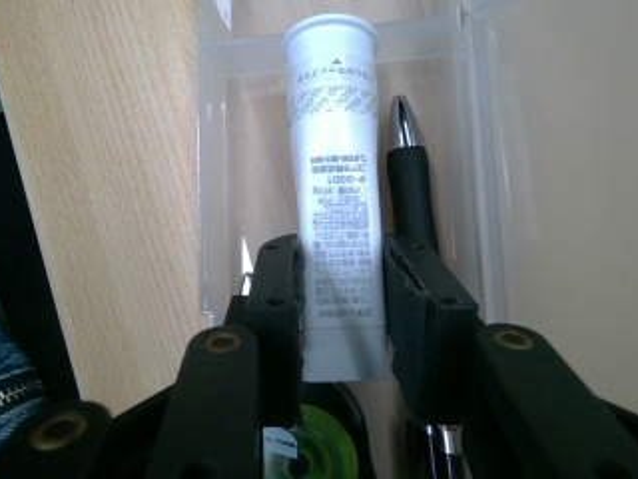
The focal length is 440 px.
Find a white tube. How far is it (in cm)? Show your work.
Pixel: (329, 42)
Opposite edges: (297, 199), (376, 196)
Apparent span = sqrt((376 - 297)**2 + (199 - 196)**2) = 79 px
Physical span ~ 1.7 cm
Depth = focal length * physical span / apparent span = 440 * 1.7 / 79 = 9.5 cm
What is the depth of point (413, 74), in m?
0.131
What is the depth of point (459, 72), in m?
0.129
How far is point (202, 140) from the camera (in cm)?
13.8
